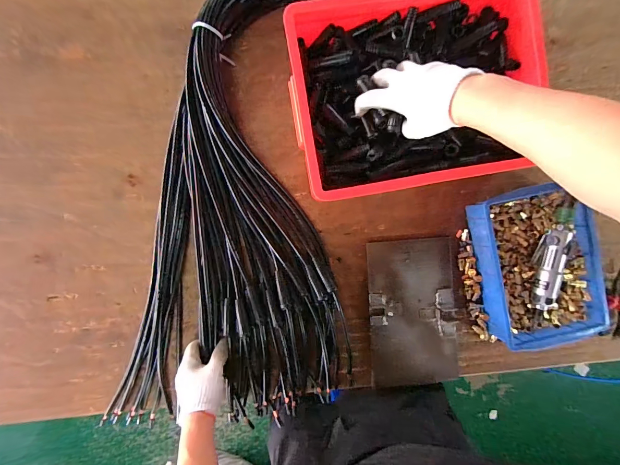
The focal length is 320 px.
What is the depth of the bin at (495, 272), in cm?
62.0
